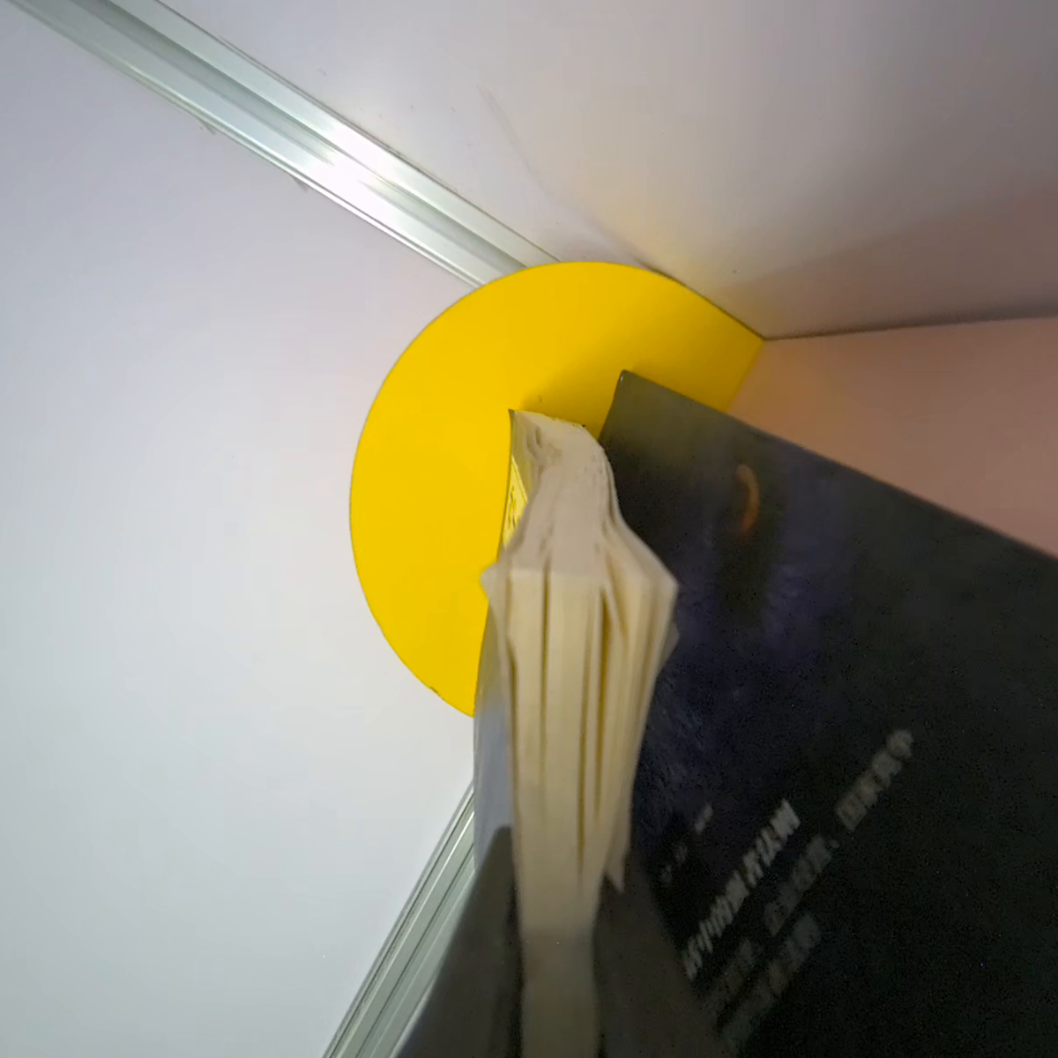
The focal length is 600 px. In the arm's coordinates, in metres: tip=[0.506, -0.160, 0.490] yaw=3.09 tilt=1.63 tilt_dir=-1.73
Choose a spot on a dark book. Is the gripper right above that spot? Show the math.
Dark book: pixel (1017, 813)
Going straight down, the gripper lands at: (742, 942)
Error right in the image ≈ 0.049 m
Error up in the image ≈ -0.015 m, ignoring height (the point only appears above the landing spot because of the viewpoint)
Image right, in the arm's axes = (cos(yaw), sin(yaw)) = (cos(3.09), sin(3.09)) = (-0.999, 0.052)
Image up, in the arm's axes = (-sin(yaw), cos(yaw)) = (-0.052, -0.999)
Move = error right * image right + error up * image up = 0.049 * (-0.999, 0.052) + (-0.015) * (-0.052, -0.999) = (-0.048, 0.018) m
Goal = tip + move = (0.506, -0.160) + (-0.048, 0.018) = (0.458, -0.142) m
Distance to move = sqrt((-0.048)^2 + 0.018^2) = 0.051 m
Lined up (within 0.02 m)? 0.051 >= 0.02, so no
